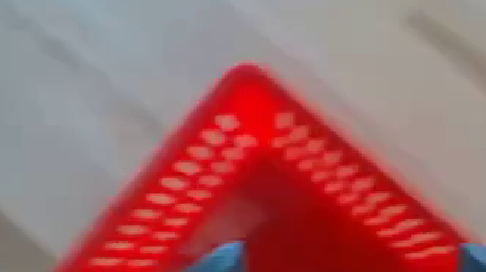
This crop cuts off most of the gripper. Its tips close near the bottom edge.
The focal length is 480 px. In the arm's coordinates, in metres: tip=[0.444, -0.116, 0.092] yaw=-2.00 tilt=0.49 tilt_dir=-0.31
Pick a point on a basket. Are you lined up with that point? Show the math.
Basket: pixel (320, 208)
Going straight down, the gripper lands at: (348, 251)
Gap right in the picture ≈ -0.012 m
Gap up in the picture ≈ 0.019 m
Picture right, in the arm's axes = (cos(yaw), sin(yaw)) = (cos(-2.00), sin(-2.00)) = (-0.416, -0.909)
Picture up, in the arm's axes = (-sin(yaw), cos(yaw)) = (0.909, -0.416)
Move = gap right · picture right + gap up · picture up = -0.012 · (-0.416, -0.909) + 0.019 · (0.909, -0.416) = (0.022, 0.003) m
New position = tip + move = (0.444, -0.116) + (0.022, 0.003) = (0.466, -0.113) m
Distance to move = √(0.022² + 0.003²) = 0.022 m
Lined up (within 0.02 m)? 0.022 ≥ 0.02, so no
